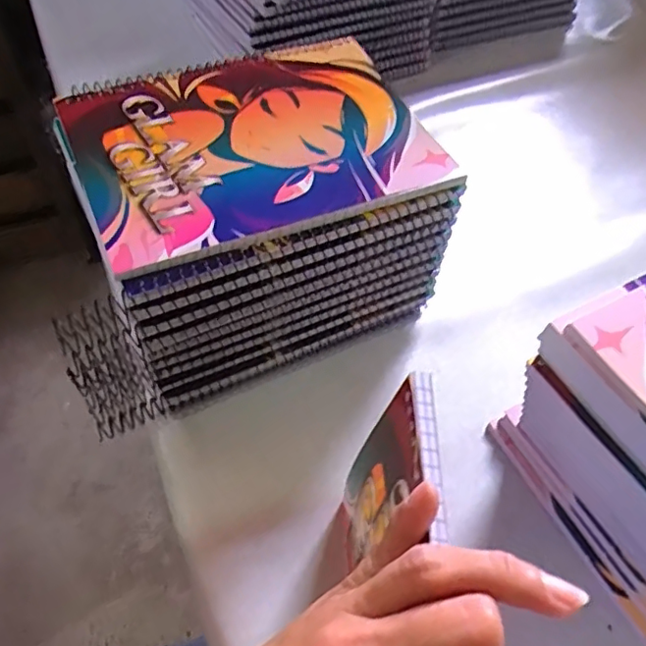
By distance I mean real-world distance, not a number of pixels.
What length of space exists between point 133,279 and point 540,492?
0.264 meters

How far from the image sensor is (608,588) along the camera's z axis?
0.320 m

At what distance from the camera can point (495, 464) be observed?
36.2 centimetres

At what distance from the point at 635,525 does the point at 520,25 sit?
0.564 meters

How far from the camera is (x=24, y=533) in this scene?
1.061 m

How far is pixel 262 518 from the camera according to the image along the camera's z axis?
334mm

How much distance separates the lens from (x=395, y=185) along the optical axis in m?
0.319

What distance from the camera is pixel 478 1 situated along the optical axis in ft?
1.951

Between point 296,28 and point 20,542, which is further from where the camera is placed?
point 20,542

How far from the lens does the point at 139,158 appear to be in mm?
310

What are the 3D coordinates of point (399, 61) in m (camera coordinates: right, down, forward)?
(0.077, -0.264, 0.582)

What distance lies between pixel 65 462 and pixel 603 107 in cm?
120.4

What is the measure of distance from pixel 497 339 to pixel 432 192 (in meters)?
0.146

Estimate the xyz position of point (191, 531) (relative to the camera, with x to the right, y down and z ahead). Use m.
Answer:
(-0.074, 0.118, 0.327)

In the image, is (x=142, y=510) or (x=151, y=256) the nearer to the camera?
(x=151, y=256)

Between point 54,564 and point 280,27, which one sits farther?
point 54,564

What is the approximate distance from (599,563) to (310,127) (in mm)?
299

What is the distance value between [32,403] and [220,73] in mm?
1165

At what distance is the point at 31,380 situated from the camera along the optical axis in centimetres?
132.2

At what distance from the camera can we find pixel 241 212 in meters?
0.294

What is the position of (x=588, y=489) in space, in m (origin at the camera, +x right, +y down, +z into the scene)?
(0.150, 0.094, 0.326)

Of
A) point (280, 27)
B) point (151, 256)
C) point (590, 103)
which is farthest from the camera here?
point (590, 103)

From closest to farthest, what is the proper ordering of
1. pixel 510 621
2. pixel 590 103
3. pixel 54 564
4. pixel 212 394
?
pixel 510 621 → pixel 212 394 → pixel 590 103 → pixel 54 564
